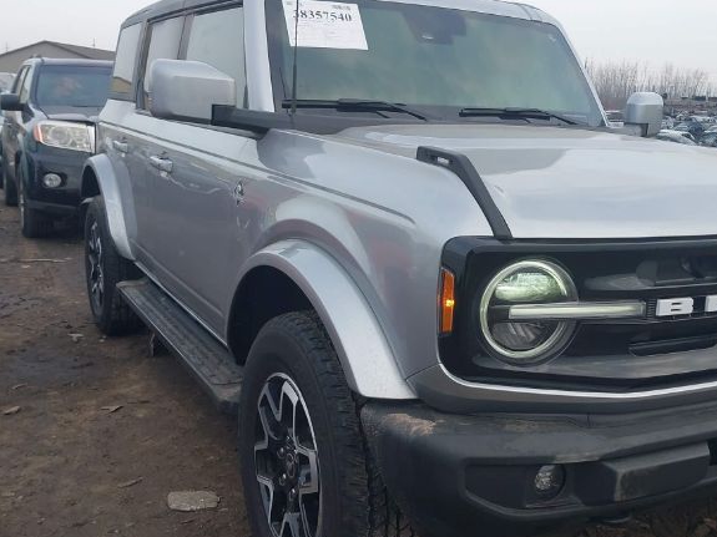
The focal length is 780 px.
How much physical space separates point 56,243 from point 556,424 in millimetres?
7934

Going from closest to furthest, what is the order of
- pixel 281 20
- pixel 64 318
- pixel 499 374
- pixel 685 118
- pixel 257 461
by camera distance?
1. pixel 499 374
2. pixel 257 461
3. pixel 281 20
4. pixel 64 318
5. pixel 685 118

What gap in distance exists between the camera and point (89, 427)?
3976 millimetres

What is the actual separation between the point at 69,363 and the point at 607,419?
151 inches

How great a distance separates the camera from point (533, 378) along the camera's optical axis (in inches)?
73.0

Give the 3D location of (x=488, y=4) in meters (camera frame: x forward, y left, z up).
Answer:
(3.76, -0.63, 1.29)

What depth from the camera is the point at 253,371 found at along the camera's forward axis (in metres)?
2.61

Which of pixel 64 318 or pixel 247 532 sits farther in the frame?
pixel 64 318

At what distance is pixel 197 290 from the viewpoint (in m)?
3.56

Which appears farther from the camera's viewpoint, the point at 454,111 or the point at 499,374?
the point at 454,111

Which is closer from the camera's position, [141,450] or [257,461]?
[257,461]

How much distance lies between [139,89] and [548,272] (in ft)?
12.0

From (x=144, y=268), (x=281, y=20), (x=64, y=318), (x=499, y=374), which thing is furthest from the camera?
(x=64, y=318)

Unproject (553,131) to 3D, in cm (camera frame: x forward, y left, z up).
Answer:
(317, -80, 56)

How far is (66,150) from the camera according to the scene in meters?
8.29

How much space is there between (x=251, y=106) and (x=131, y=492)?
1.65 meters

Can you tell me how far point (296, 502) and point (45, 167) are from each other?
671cm

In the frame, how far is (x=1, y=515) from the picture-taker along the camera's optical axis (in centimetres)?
316

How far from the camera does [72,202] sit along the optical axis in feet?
27.6

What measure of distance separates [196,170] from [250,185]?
67 centimetres

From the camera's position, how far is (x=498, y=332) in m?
1.86

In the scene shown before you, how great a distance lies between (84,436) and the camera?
153 inches

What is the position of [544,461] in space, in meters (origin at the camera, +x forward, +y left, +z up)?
(1.77, -0.42, -0.44)
